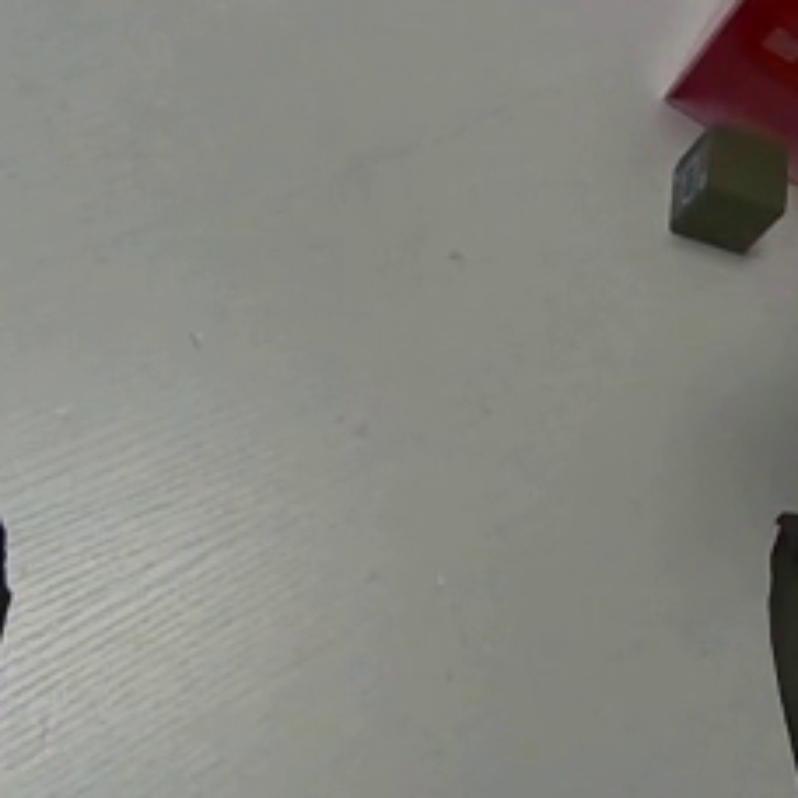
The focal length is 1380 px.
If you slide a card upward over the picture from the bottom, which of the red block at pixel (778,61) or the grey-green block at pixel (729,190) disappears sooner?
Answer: the grey-green block
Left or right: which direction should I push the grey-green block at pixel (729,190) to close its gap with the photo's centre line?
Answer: left
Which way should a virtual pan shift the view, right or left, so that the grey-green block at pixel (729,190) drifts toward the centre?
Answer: right
